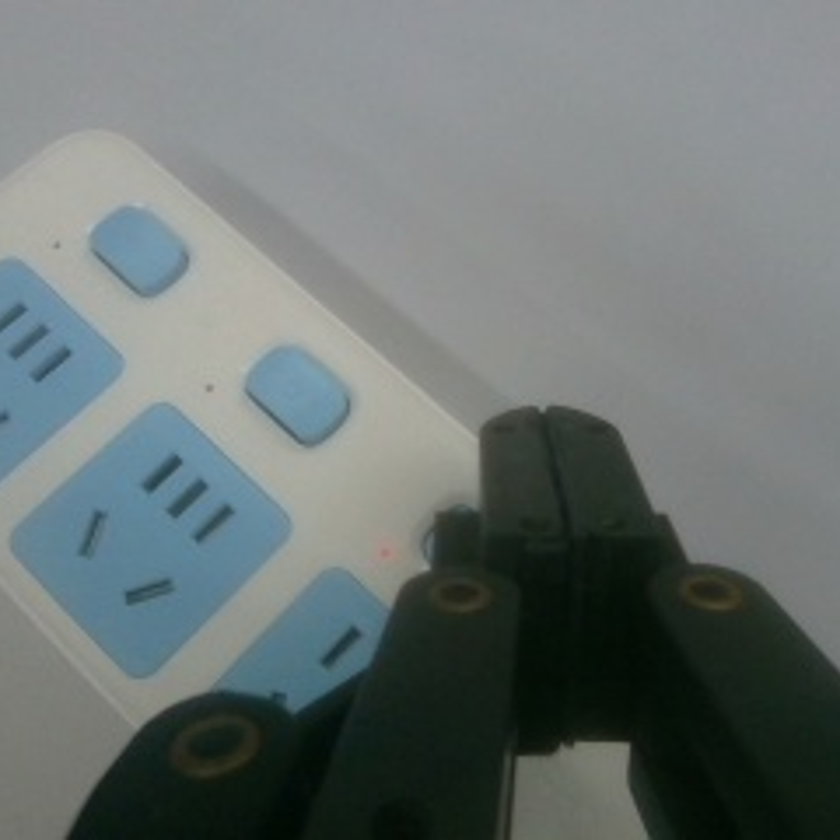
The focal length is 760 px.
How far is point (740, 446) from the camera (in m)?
0.164
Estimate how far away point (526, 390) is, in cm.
16.6
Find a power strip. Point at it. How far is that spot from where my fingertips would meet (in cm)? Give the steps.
Where the fingertips would meet: at (535, 464), depth: about 11.2 cm
Power strip: at (190, 467), depth: about 12.8 cm
Forward = object depth - fingertip depth = 12.8 - 11.2 = 1.6 cm
Right of the fingertips: about -5.7 cm
Down from the fingertips: about 0.1 cm
Distance = sqrt(forward^2 + right^2 + down^2) = sqrt(1.6^2 + (-5.7)^2 + 0.1^2) = 5.9 cm
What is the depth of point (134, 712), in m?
0.116
